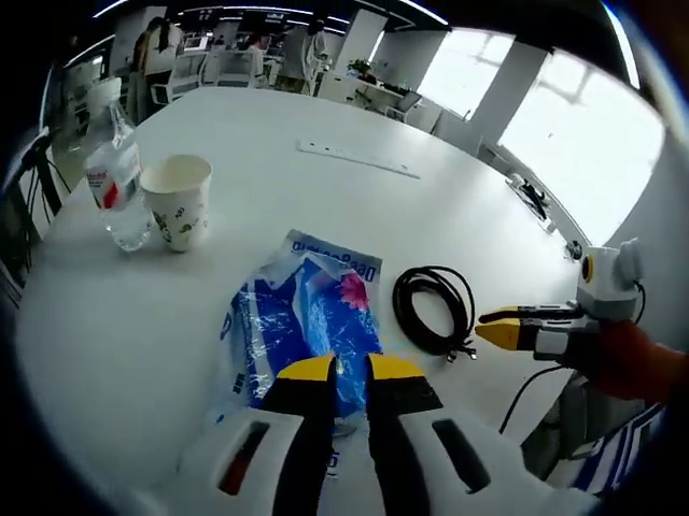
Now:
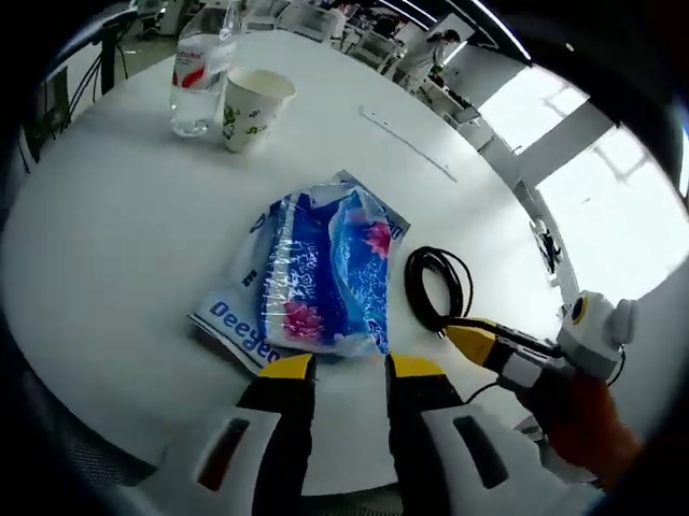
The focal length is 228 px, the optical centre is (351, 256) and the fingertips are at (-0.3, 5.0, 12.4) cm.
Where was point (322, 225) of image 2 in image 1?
[288, 304]
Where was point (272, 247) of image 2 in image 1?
[247, 343]
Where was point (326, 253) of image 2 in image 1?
[300, 334]
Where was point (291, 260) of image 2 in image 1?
[268, 350]
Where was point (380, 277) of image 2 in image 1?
[367, 328]
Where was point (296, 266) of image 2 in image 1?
[275, 353]
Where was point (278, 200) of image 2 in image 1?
[236, 294]
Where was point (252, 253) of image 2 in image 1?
[231, 358]
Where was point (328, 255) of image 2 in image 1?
[302, 336]
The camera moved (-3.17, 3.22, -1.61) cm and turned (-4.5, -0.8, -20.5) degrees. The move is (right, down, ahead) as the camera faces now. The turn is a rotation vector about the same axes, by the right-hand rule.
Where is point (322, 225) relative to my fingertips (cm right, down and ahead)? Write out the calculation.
In image 1: (288, 304)
Lens distortion: too large to triangulate
Depth ≈ 18.3 cm
Right of the camera = (x - centre x) · depth / focal length = (322 - 351) · 18.3 / 228 = -2.3 cm
Down from the camera = (y - centre y) · depth / focal length = (225 - 256) · 18.3 / 228 = -2.5 cm
From the fingertips = (right, down, depth) - fingertips = (-2.3, -2.5, 18.3) - (-0.3, 5.0, 12.4) = (-2.0, -7.5, 5.9) cm
Between the fingers? no
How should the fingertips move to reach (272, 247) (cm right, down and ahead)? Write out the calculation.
In image 1: (247, 343)
Lens distortion: too large to triangulate
Depth ≈ 16.5 cm
Right of the camera ≈ -5.9 cm
Down from the camera ≈ -0.7 cm
From the fingertips = (right, down, depth) - fingertips = (-5.9, -0.7, 16.5) - (-0.3, 5.0, 12.4) = (-5.6, -5.7, 4.1) cm
Between the fingers? no
